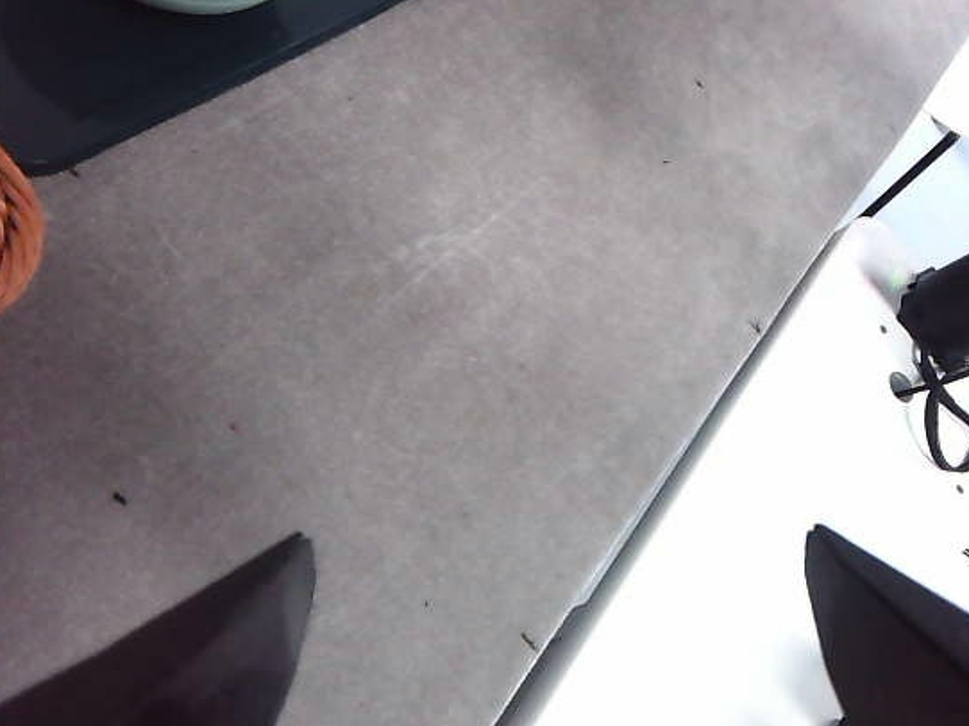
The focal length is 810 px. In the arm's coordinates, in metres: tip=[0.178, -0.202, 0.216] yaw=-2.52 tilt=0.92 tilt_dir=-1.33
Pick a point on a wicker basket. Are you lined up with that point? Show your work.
Wicker basket: at (9, 222)
Where the gripper would land, going straight down: (315, 675)
Offset right in the image ≈ -0.112 m
Offset up in the image ≈ 0.107 m
Image right, in the arm's axes = (cos(yaw), sin(yaw)) = (cos(-2.52), sin(-2.52)) = (-0.813, -0.582)
Image up, in the arm's axes = (-sin(yaw), cos(yaw)) = (0.582, -0.813)
Move = offset right × image right + offset up × image up = -0.112 × (-0.813, -0.582) + 0.107 × (0.582, -0.813) = (0.153, -0.022) m
Goal = tip + move = (0.178, -0.202) + (0.153, -0.022) = (0.331, -0.224) m
Distance to move = √(0.153² + (-0.022)²) = 0.155 m
Lined up (within 0.02 m)? 0.155 ≥ 0.02, so no
